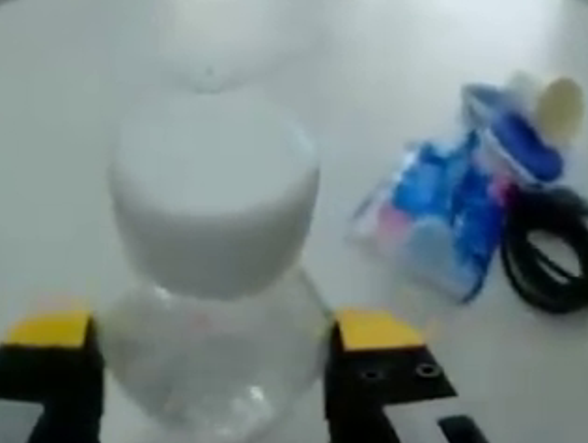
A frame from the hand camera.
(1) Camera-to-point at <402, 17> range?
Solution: approx. 24.2 in
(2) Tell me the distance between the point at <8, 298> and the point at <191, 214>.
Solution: approx. 8.6 in
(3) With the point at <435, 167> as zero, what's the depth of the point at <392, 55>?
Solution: approx. 7.8 in
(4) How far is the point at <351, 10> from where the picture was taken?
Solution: approx. 23.9 in
